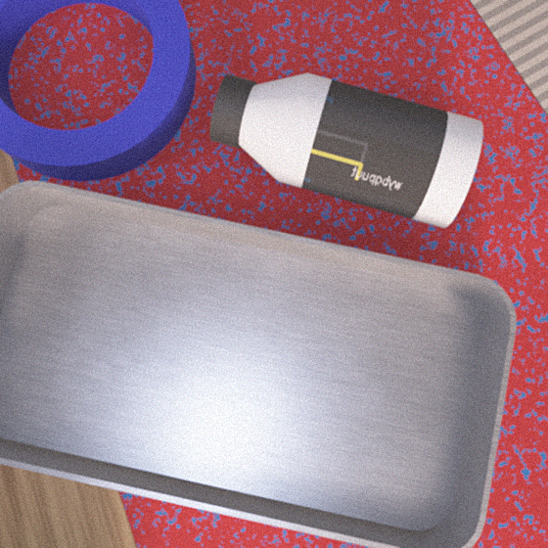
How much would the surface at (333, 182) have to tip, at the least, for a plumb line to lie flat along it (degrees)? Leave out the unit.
24

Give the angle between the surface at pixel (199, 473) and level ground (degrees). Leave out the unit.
0

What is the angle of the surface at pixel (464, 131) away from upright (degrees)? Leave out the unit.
65

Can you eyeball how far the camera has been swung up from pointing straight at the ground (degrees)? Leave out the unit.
8

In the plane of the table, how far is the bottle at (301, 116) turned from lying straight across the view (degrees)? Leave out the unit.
16

